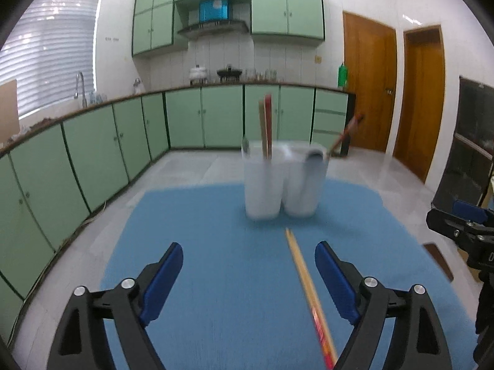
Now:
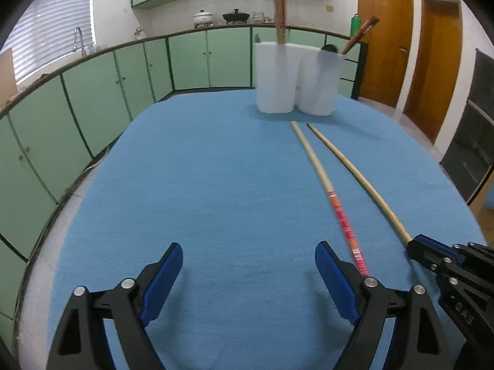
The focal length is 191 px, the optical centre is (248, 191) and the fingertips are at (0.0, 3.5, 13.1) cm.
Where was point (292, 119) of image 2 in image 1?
[277, 225]
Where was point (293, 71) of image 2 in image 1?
[279, 185]
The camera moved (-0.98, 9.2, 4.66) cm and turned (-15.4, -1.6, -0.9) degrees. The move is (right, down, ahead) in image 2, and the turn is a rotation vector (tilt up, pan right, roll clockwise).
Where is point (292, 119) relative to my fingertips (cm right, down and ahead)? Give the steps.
In image 1: (277, 225)
Lens distortion: too large to triangulate
Estimated depth ≈ 29.3 cm
Right of the camera ≈ 7.2 cm
Down from the camera ≈ -11.8 cm
Offset = (right, down, depth) − fingertips = (7.2, -11.8, 29.3) − (0.0, 3.5, 13.1) = (7.2, -15.3, 16.2) cm
Between the fingers? no
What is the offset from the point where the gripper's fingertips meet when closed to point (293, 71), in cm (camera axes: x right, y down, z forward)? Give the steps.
In image 1: (279, 185)
Lens distortion: too large to triangulate
Estimated depth ≈ 25.1 cm
Right of the camera ≈ 7.1 cm
Down from the camera ≈ -18.7 cm
Offset = (right, down, depth) − fingertips = (7.1, -18.7, 25.1) − (0.0, 3.5, 13.1) = (7.1, -22.2, 12.0) cm
Between the fingers? no
